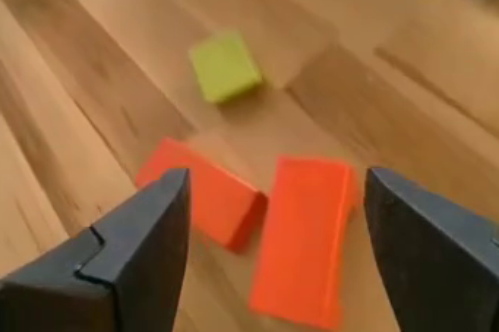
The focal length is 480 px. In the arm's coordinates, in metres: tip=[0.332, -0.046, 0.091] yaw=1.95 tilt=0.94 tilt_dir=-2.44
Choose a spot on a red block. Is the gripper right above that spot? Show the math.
Red block: at (312, 199)
Where the gripper would land: (365, 266)
Offset right in the picture ~ -0.014 m
Offset up in the picture ~ 0.022 m
Picture right, in the arm's axes = (cos(yaw), sin(yaw)) = (cos(1.95), sin(1.95)) = (-0.370, 0.929)
Picture up, in the arm's axes = (-sin(yaw), cos(yaw)) = (-0.929, -0.370)
Move = offset right * picture right + offset up * picture up = -0.014 * (-0.370, 0.929) + 0.022 * (-0.929, -0.370) = (-0.015, -0.021) m
Goal = tip + move = (0.332, -0.046) + (-0.015, -0.021) = (0.317, -0.067) m
Length of the move = sqrt((-0.015)**2 + (-0.021)**2) = 0.026 m
Lined up (within 0.02 m)? 0.026 >= 0.02, so no
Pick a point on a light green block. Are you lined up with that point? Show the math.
Light green block: at (227, 72)
Where the gripper would land: (365, 266)
Offset right in the picture ~ -0.054 m
Offset up in the picture ~ 0.095 m
Picture right, in the arm's axes = (cos(yaw), sin(yaw)) = (cos(1.95), sin(1.95)) = (-0.370, 0.929)
Picture up, in the arm's axes = (-sin(yaw), cos(yaw)) = (-0.929, -0.370)
Move = offset right * picture right + offset up * picture up = -0.054 * (-0.370, 0.929) + 0.095 * (-0.929, -0.370) = (-0.068, -0.085) m
Goal = tip + move = (0.332, -0.046) + (-0.068, -0.085) = (0.264, -0.131) m
Length of the move = sqrt((-0.068)**2 + (-0.085)**2) = 0.109 m
Lined up (within 0.02 m)? 0.109 >= 0.02, so no
